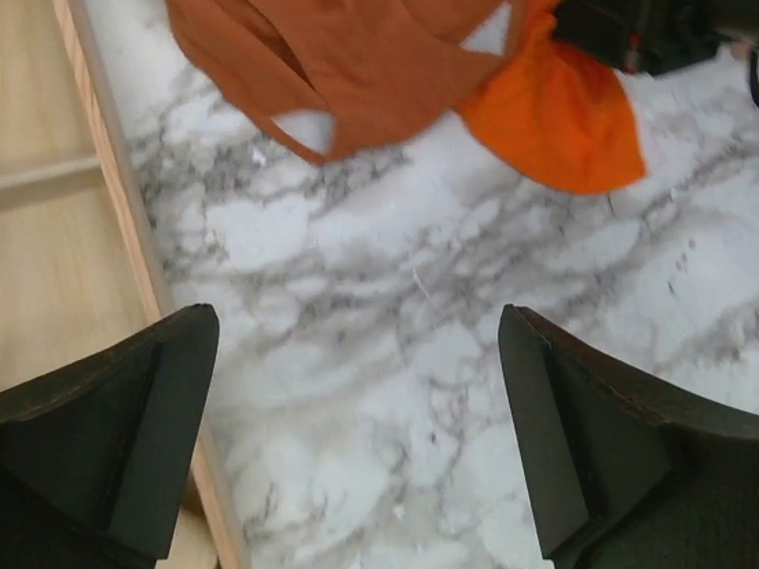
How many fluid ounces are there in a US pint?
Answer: There are 16 US fluid ounces in a US pint.
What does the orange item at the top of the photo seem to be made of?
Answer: Fabric
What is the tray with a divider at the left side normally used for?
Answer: It is normally used for holding small items and keeping them sorted.
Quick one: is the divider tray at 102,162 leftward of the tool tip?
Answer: Yes.
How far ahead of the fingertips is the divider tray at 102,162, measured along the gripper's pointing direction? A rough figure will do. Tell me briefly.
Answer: Around 11 centimetres forward.
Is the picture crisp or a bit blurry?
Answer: A bit blurry
